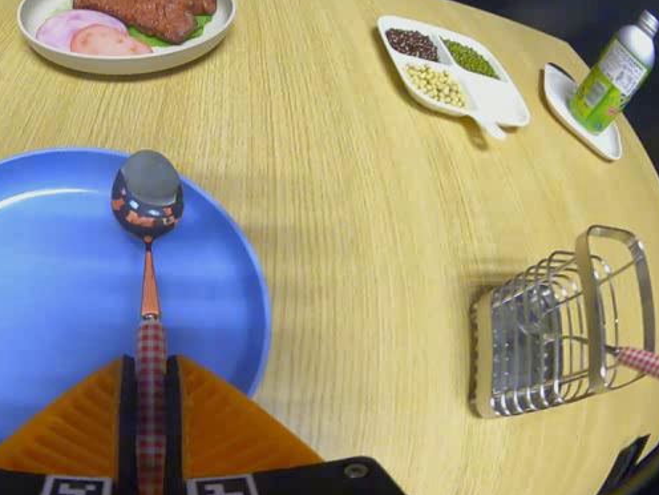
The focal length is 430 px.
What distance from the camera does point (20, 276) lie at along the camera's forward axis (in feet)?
0.615

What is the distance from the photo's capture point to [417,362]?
257 millimetres

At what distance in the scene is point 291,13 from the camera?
402 millimetres

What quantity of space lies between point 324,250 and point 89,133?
0.185m

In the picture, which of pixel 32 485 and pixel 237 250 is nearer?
pixel 32 485

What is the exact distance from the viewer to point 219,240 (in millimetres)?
230

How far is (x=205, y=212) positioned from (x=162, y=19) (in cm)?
22.8

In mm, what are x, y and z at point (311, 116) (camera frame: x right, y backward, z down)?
(-10, -326, -114)

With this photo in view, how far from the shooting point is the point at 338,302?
25.9 cm

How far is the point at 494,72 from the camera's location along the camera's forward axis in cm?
42.7

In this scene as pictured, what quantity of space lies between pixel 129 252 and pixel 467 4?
0.715 metres

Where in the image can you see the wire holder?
(552, 330)

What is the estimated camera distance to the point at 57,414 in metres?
0.092

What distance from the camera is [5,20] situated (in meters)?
0.283

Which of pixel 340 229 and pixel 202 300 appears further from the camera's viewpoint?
pixel 340 229

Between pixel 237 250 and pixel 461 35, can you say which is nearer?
pixel 237 250

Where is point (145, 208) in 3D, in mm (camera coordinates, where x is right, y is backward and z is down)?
(-87, -194, -21)

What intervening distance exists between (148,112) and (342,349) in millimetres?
228
